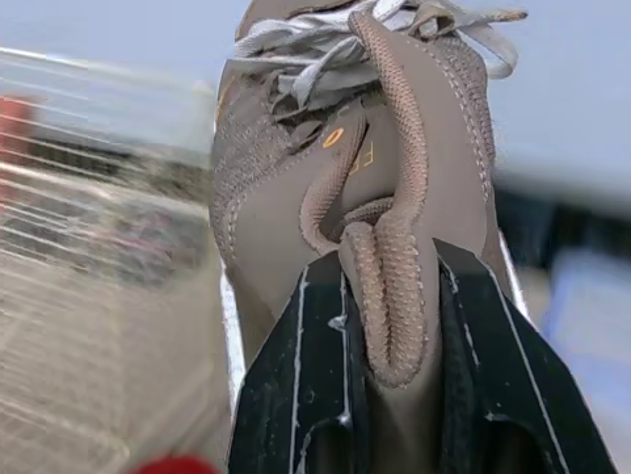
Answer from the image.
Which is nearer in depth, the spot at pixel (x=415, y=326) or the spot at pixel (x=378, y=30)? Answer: the spot at pixel (x=415, y=326)
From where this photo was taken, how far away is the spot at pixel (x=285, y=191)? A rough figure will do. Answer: 11 cm
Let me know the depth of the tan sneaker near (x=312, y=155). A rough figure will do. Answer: 11 cm
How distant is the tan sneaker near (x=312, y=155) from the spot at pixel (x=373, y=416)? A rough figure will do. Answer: 6 cm
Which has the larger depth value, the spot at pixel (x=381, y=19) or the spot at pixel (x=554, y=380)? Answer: the spot at pixel (x=381, y=19)
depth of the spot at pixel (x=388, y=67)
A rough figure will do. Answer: 10 cm
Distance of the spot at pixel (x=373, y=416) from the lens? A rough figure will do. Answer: 7 cm
